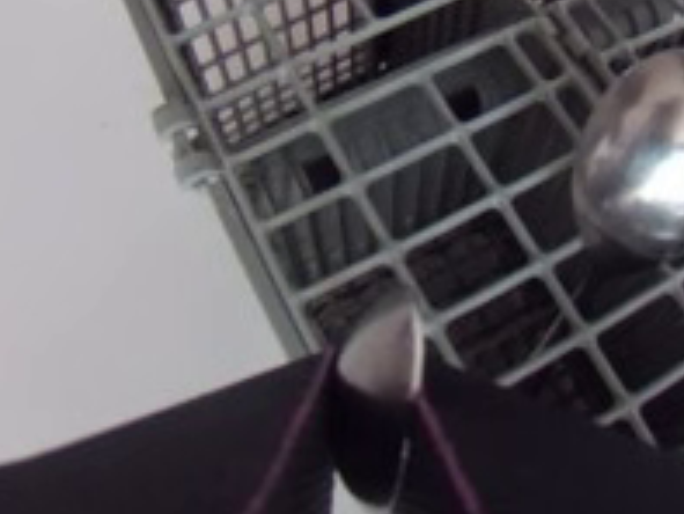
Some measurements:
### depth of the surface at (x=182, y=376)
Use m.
Around 0.250 m.

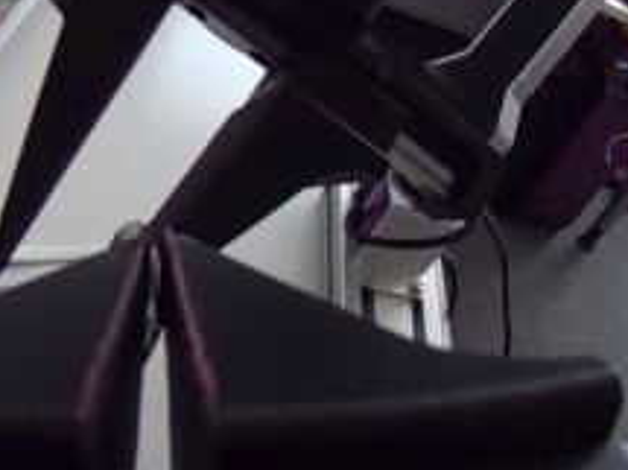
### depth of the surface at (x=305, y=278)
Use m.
Around 0.502 m.

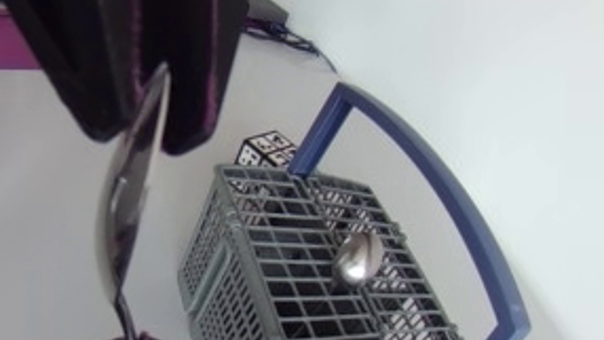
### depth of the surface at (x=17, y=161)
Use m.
Around 0.423 m.

